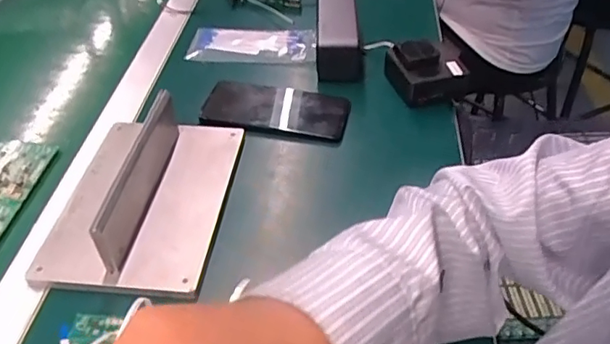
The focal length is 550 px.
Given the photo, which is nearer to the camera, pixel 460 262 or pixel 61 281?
pixel 460 262

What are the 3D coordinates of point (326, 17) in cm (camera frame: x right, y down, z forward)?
(2.4, -17.1, 60.7)

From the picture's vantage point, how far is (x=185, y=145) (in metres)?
0.548

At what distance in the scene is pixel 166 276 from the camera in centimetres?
43.4

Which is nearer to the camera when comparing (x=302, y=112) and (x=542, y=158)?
(x=542, y=158)

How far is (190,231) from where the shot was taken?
0.456m

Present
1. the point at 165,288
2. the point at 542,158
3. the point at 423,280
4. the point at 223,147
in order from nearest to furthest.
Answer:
the point at 423,280 < the point at 542,158 < the point at 165,288 < the point at 223,147

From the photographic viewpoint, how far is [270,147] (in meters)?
0.547

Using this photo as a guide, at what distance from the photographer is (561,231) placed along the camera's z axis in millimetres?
307

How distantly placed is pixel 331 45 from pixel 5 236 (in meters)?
0.368

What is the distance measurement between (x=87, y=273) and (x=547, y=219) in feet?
1.115

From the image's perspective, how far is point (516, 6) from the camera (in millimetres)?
952

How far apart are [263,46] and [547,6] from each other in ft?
1.926

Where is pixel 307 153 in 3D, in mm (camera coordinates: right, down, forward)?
(3, -19, 554)

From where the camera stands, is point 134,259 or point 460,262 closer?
point 460,262

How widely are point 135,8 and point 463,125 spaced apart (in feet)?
4.145

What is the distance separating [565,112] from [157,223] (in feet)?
4.491

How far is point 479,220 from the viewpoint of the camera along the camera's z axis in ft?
1.051

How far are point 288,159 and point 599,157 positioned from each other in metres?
0.307

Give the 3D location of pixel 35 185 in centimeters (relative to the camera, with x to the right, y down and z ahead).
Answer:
(-25.3, 1.3, 52.0)

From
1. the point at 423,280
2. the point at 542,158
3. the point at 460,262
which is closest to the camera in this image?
the point at 423,280

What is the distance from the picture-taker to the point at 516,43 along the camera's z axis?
98.6cm

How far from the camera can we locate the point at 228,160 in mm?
522
